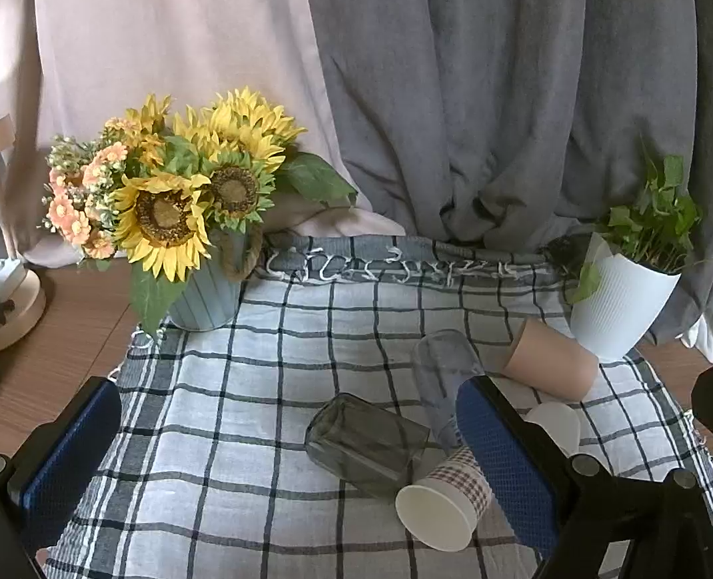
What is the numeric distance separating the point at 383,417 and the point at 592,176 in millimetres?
474

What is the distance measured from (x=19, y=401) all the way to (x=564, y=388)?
2.019 ft

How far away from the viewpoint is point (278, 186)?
448mm

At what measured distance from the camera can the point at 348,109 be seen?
529mm

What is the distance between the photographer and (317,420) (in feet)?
1.100

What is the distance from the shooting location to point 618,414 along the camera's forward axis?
40.7 cm

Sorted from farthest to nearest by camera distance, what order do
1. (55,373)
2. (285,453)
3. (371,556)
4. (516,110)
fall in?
(516,110) → (55,373) → (285,453) → (371,556)

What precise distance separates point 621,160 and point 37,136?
2.938 ft

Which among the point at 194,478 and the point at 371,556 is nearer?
the point at 371,556

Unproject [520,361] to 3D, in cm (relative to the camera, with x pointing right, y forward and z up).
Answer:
(17.9, 41.5, -7.8)

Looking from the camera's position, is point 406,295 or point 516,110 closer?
point 516,110

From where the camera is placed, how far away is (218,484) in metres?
0.317

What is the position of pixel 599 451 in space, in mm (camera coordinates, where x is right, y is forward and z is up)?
(273, 368, -178)

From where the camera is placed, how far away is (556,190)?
50.0cm

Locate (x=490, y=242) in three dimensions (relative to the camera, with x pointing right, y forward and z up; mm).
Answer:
(205, 594, 68)

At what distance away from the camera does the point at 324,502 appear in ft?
1.048

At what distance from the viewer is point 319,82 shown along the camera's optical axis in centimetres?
50.3

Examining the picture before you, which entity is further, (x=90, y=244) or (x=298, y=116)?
(x=298, y=116)

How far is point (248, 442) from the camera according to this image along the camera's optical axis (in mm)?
358

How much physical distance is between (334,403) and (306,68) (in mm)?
408

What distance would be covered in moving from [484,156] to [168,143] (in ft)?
1.301

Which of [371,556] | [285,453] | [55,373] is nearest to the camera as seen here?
[371,556]

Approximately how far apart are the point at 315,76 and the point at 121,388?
1.505 ft
